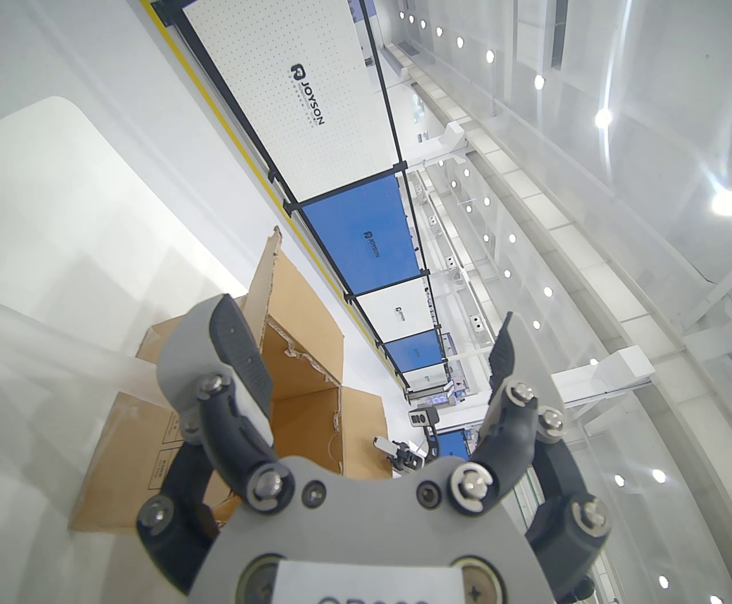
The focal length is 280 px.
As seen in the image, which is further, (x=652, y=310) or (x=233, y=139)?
(x=652, y=310)

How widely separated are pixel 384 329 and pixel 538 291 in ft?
20.61

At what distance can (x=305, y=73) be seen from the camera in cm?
177.2

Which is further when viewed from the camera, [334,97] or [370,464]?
[334,97]

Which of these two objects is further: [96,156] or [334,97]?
[334,97]

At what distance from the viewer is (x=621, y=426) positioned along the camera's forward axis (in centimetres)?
655.6

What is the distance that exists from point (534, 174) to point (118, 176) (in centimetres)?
1037.9

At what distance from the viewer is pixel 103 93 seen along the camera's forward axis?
983mm

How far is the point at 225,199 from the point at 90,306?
1590 millimetres

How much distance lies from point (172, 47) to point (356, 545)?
2.40m

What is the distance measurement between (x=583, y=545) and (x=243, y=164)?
2.42m

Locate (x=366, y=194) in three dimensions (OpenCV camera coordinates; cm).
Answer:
(-6.4, -100.7, 253.4)

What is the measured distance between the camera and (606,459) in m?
7.00

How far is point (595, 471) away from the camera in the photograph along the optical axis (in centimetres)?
711.4

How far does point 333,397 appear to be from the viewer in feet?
1.86

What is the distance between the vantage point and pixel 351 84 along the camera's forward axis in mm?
1863

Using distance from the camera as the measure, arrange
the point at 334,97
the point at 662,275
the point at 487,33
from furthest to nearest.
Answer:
the point at 487,33, the point at 662,275, the point at 334,97

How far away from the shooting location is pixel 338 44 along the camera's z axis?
66.00 inches

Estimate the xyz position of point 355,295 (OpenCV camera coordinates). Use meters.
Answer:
(-0.220, -0.081, 3.587)

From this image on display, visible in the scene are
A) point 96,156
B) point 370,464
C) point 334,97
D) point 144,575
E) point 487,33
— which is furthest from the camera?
point 487,33

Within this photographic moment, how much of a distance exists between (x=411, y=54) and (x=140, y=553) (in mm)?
15163

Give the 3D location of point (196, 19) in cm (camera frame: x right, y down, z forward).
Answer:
(-105.0, -167.1, 145.7)

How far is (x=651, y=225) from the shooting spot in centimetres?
568.0
